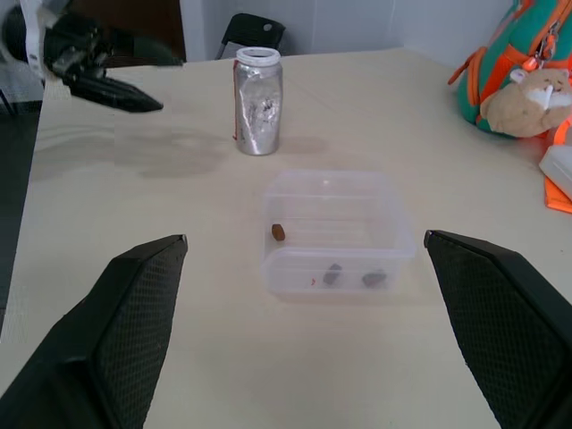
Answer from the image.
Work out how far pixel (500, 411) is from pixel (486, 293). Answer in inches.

0.9 inches

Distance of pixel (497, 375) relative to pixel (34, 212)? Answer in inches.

14.1 inches

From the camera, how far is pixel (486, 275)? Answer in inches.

2.9 inches

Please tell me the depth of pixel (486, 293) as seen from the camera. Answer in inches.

2.9 inches

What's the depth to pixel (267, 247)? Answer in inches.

11.3 inches

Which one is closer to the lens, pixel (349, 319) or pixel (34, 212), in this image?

pixel (349, 319)

